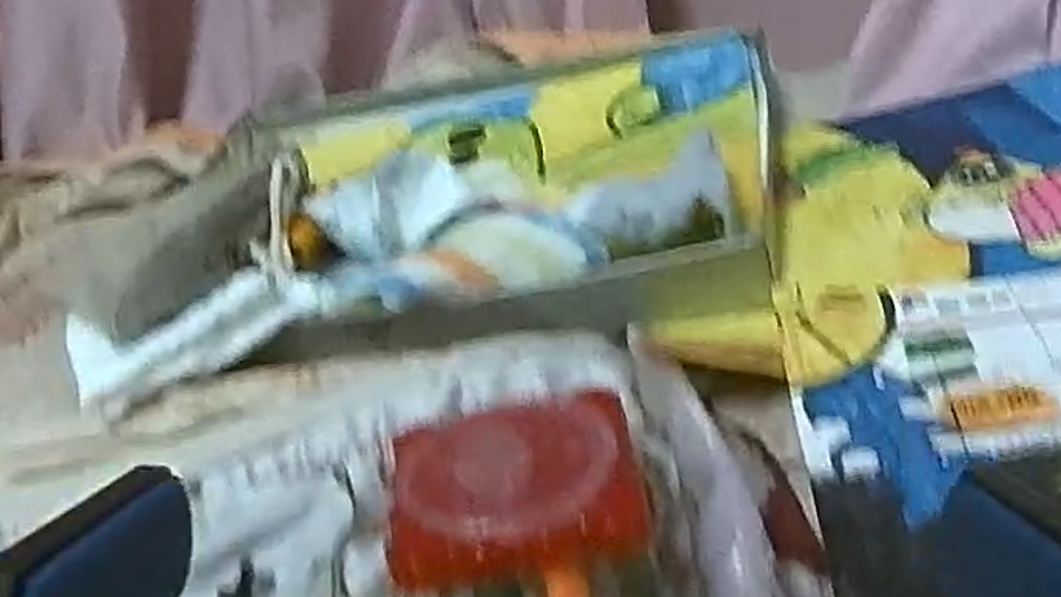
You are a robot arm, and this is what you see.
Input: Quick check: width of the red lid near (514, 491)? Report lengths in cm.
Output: 8.1 cm wide.
